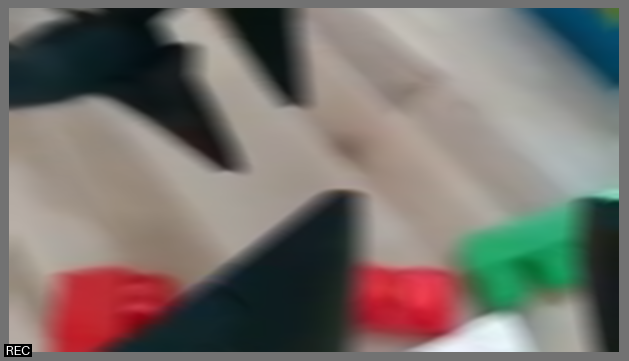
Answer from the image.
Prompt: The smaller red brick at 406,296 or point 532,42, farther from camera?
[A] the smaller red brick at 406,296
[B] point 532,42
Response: [B]

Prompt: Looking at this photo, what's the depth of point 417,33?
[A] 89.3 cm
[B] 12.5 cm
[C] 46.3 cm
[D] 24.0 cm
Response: [C]

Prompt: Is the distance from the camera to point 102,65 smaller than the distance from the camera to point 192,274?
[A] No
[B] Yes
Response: [B]

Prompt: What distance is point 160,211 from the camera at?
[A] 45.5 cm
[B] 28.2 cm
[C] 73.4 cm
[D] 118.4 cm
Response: [A]

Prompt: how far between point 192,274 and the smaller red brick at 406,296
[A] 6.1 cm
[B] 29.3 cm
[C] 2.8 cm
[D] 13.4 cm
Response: [D]

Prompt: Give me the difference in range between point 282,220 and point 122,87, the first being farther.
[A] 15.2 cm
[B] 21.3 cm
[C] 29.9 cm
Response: [A]

